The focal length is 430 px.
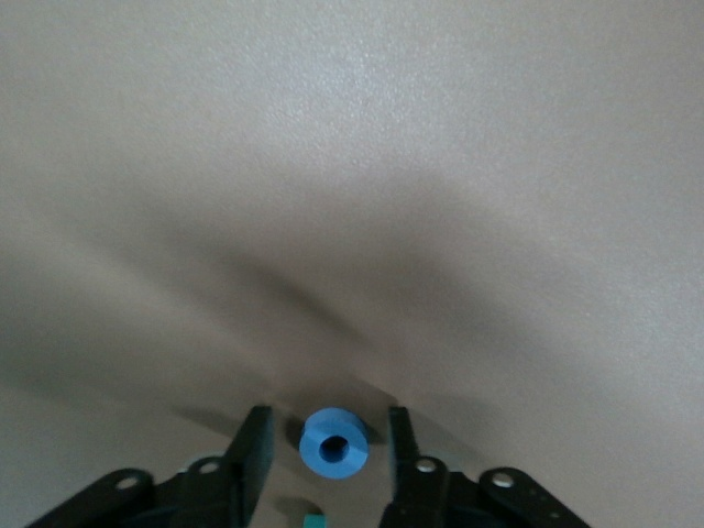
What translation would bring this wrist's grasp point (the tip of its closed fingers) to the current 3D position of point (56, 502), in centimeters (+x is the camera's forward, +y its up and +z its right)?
(0.3, -3.0, -10.8)

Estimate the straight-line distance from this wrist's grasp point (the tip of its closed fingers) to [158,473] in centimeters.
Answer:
6.8

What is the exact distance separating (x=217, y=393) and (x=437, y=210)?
0.103 m

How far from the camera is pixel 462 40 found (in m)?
0.129

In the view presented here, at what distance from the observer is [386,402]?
0.516 feet

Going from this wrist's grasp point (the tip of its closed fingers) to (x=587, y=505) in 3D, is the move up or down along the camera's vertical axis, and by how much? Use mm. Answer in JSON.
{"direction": "down", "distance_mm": 32}

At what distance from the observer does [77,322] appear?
5.91 inches

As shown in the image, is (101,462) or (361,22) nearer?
(361,22)

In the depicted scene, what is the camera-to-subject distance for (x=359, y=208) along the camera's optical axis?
0.461ft

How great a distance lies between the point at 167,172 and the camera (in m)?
0.138

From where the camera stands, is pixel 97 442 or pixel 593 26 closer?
pixel 593 26

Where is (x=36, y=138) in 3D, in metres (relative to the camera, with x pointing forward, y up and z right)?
(0.136, 0.042, -0.102)

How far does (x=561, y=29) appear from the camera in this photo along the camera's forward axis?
12.8 cm

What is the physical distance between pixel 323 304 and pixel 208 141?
6.5 cm

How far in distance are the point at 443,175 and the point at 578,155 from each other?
4.4 centimetres

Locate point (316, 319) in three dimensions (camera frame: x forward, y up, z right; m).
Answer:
(0.150, -0.018, -0.014)

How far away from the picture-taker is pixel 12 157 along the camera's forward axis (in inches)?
5.40

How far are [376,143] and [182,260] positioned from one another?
0.076 metres

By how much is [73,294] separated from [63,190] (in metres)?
0.036

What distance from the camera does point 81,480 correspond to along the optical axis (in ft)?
0.542

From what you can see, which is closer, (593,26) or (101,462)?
(593,26)

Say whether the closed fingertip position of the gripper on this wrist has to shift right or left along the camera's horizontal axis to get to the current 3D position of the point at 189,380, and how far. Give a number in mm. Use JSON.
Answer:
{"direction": "left", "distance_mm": 50}

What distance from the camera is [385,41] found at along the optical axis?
0.129 meters

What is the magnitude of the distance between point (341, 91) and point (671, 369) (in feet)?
0.499

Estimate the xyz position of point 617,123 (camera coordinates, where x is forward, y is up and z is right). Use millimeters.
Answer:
(134, 46, 83)
